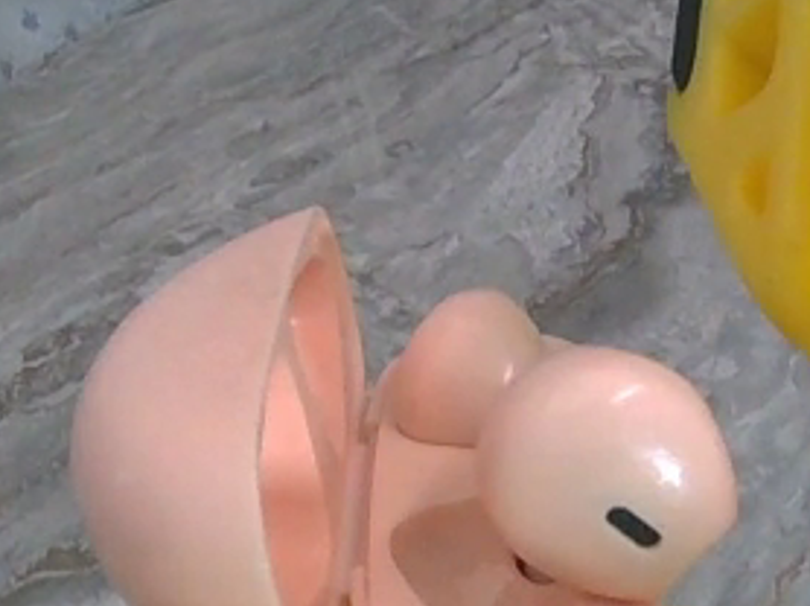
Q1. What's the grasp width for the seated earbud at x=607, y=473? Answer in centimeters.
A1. 1.5 cm or so.

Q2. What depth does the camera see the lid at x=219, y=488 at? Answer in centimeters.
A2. The camera is 6.5 cm from the lid at x=219, y=488.

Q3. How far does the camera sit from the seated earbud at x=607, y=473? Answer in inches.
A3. 2.6 in from the camera.

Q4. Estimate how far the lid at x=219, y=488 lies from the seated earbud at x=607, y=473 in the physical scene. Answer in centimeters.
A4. Roughly 2.2 cm.

